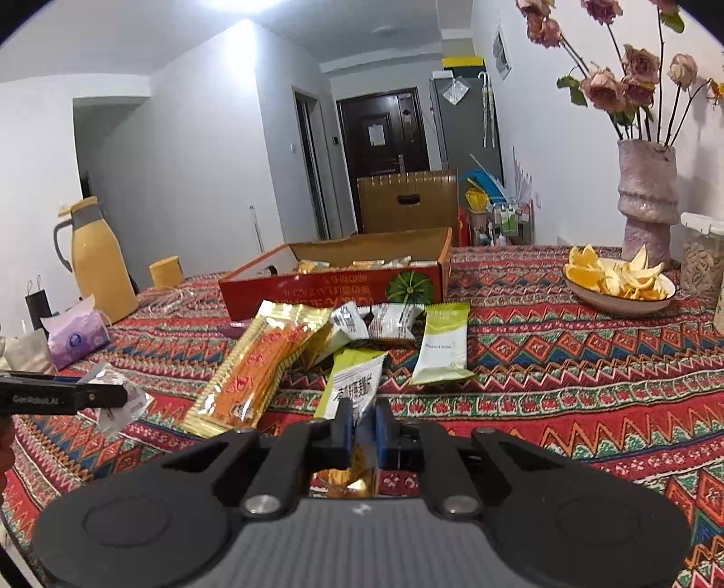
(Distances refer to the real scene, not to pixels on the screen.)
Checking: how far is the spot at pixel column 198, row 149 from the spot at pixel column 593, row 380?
346.3 centimetres.
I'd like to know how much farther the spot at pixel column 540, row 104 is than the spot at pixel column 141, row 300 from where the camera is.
40.9 centimetres.
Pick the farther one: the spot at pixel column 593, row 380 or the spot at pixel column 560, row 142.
The spot at pixel column 560, row 142.
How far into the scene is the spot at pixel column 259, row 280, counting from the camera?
44.8 centimetres.
